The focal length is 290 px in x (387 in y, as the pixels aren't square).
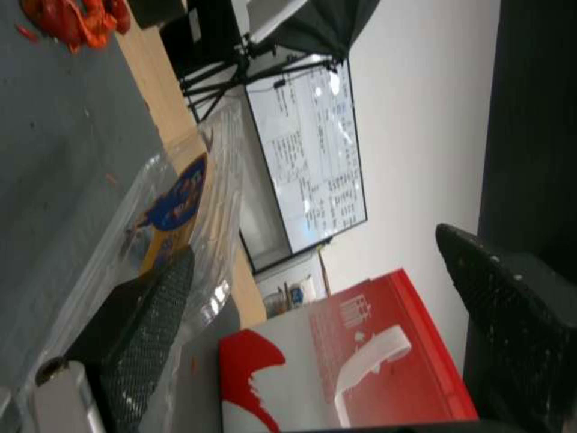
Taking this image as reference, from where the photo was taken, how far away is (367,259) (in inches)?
140.20

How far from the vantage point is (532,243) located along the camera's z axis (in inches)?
118.85

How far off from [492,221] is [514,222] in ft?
0.881

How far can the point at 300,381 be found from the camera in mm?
368

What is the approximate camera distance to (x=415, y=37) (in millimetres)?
2487

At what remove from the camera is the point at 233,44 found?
2215 millimetres

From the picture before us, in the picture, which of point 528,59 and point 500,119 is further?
point 500,119

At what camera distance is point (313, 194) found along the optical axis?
2971 mm

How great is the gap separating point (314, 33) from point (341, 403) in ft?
3.625

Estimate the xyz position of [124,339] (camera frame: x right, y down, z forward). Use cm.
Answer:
(-4.1, 2.2, 7.2)

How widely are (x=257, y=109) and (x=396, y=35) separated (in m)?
1.261

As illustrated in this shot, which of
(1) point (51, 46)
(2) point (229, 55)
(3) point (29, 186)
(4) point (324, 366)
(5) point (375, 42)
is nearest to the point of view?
(3) point (29, 186)

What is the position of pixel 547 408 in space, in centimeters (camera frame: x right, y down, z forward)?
(6.4, 3.5, 7.2)

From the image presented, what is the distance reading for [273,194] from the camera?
315.1cm

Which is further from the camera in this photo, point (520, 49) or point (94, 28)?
point (520, 49)

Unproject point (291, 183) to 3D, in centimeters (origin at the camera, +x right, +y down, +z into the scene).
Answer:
(3.4, -26.5, 286.2)

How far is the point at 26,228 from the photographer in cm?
17.8

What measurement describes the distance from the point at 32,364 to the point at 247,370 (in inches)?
10.56

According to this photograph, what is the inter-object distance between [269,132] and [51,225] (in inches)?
95.90

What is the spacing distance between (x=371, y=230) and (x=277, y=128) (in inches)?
57.96

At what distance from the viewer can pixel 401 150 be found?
9.700 ft

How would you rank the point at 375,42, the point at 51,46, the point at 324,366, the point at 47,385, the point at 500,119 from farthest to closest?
the point at 500,119
the point at 375,42
the point at 324,366
the point at 51,46
the point at 47,385

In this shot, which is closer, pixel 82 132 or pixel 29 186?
pixel 29 186
